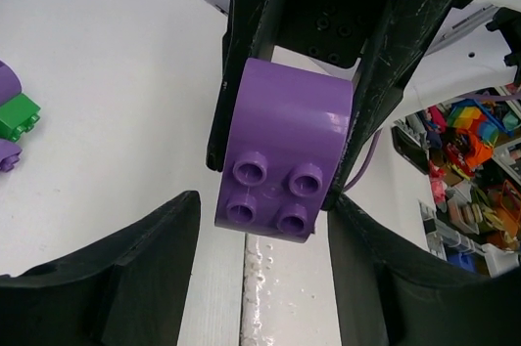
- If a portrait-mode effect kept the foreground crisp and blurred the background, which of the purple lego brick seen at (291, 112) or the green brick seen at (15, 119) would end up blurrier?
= the green brick
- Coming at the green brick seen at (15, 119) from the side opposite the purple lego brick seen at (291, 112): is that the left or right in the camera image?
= left
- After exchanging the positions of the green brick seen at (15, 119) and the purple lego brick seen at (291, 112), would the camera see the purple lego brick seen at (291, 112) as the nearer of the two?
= no
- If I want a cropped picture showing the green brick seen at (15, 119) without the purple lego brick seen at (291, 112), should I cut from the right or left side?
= right
